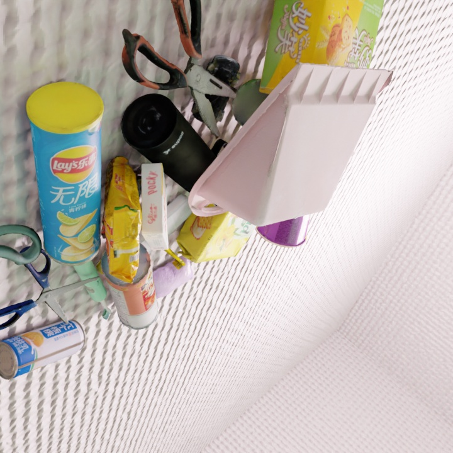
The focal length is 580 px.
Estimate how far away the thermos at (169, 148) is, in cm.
75.6
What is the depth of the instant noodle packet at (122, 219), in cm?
68.2
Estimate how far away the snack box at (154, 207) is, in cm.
74.2
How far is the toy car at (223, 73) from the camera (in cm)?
73.5
